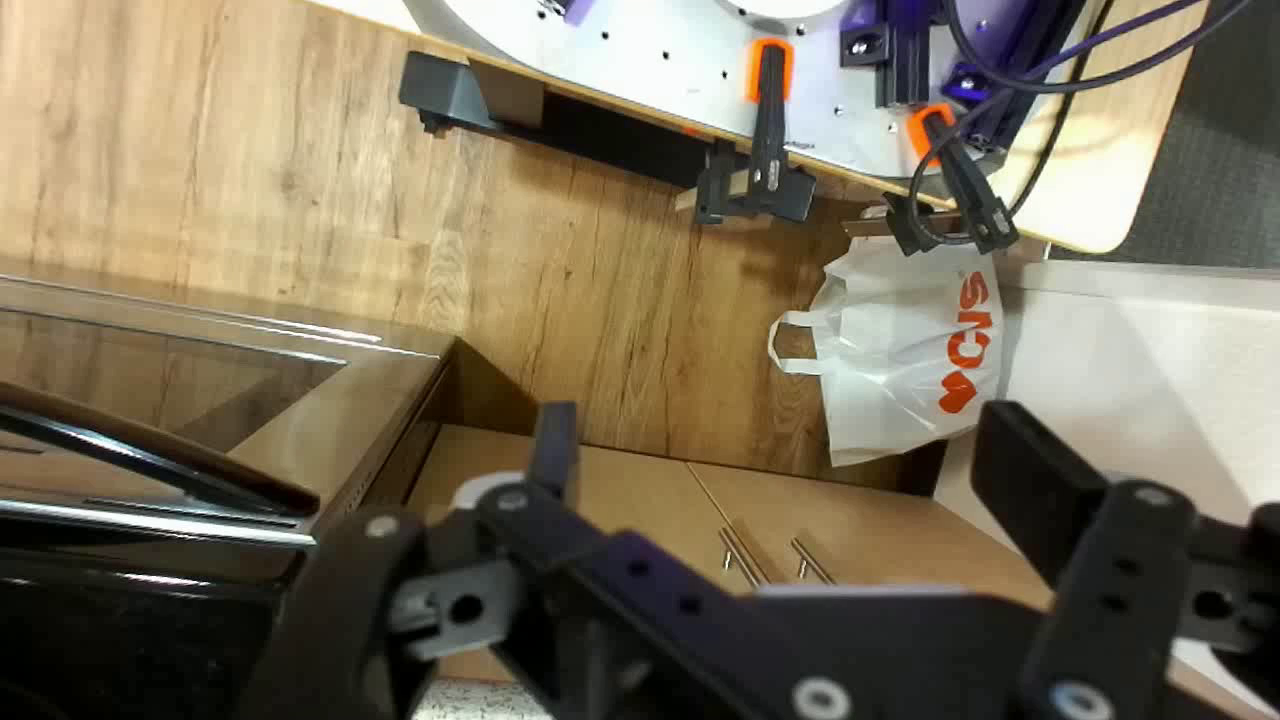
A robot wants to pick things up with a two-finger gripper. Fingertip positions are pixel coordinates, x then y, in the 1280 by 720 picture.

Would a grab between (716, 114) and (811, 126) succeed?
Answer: Yes

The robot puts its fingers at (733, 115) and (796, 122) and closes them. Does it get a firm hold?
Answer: Yes

